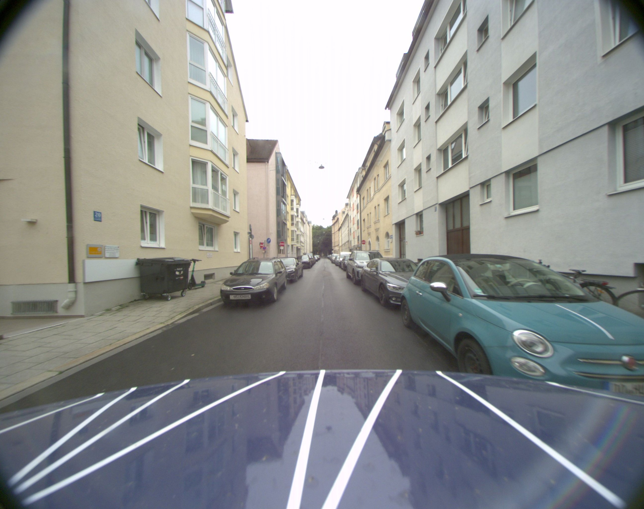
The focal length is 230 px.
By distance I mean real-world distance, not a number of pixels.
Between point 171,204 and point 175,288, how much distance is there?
3.51 metres

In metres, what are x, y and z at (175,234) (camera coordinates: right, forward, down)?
(-5.85, 8.92, -0.89)

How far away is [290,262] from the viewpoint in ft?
52.5

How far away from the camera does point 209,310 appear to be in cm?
710

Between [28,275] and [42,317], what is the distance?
3.37 ft

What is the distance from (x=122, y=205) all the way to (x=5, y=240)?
92.5 inches

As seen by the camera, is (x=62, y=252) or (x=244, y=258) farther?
(x=244, y=258)

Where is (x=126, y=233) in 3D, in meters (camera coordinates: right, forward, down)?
(-5.86, 6.73, -0.68)

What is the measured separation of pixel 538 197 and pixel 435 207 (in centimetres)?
551

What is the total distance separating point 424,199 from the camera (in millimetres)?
12748

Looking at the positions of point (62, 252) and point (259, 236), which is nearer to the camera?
point (62, 252)

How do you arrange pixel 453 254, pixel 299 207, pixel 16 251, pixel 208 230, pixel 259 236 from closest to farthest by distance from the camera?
1. pixel 16 251
2. pixel 453 254
3. pixel 208 230
4. pixel 259 236
5. pixel 299 207

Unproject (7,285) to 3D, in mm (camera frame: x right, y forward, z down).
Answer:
(-7446, 5329, 667)

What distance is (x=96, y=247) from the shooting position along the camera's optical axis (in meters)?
5.84

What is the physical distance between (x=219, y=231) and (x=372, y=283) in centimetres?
939

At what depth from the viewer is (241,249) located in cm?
1598

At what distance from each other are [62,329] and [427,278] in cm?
792

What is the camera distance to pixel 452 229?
1102cm

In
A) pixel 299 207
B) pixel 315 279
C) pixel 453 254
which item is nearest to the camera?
pixel 453 254

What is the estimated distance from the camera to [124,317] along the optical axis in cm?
598

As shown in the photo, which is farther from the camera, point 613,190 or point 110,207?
point 110,207

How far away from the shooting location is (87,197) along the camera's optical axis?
5.62 metres

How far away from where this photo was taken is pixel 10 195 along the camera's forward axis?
527 centimetres
